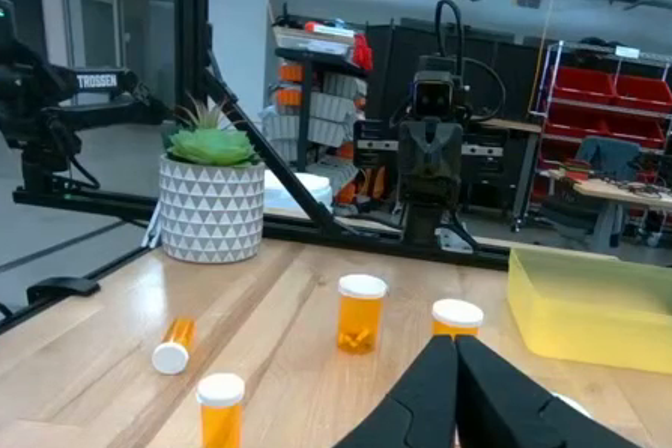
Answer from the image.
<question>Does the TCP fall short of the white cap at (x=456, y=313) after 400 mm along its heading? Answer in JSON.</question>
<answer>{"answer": false}</answer>
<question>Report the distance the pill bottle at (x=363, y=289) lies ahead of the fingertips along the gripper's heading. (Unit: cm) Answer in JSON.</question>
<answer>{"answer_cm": 32.2}</answer>
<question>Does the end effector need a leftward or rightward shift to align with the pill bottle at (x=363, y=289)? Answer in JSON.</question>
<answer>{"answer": "left"}</answer>
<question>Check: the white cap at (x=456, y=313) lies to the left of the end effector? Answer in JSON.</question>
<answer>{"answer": false}</answer>
